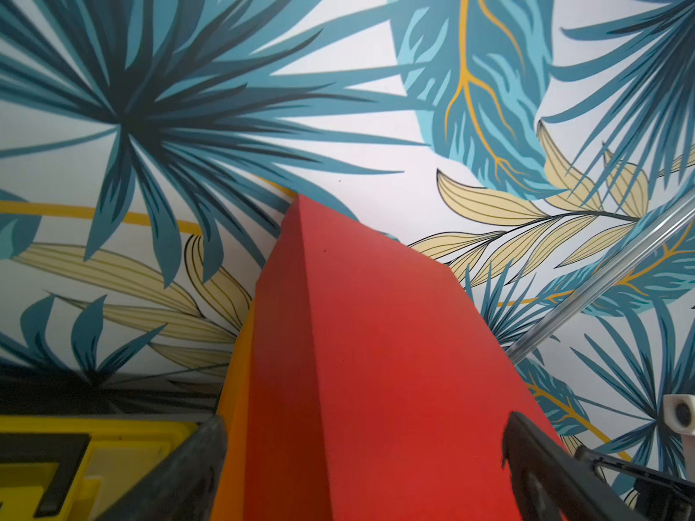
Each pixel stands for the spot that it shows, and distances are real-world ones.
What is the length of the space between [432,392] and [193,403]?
52.5cm

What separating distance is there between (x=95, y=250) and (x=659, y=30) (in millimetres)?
750

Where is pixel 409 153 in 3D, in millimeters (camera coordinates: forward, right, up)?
(377, 83, 131)

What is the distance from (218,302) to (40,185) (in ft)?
0.719

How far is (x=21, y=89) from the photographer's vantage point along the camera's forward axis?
251 millimetres

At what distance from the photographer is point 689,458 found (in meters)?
0.245

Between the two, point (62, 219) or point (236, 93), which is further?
point (62, 219)

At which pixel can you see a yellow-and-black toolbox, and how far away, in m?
(39, 465), 0.314 m

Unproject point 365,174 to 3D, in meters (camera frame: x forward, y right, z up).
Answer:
(0.379, 0.025, 0.105)

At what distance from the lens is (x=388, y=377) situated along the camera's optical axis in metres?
0.195

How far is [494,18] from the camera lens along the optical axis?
0.306 m

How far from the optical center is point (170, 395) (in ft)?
1.759

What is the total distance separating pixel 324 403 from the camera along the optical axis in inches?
6.26

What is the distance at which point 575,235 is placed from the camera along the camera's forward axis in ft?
1.862

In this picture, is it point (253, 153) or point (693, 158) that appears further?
point (693, 158)

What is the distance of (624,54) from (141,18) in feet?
1.821

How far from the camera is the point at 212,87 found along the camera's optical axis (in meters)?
0.281

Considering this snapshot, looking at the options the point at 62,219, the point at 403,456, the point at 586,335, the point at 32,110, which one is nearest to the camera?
the point at 403,456
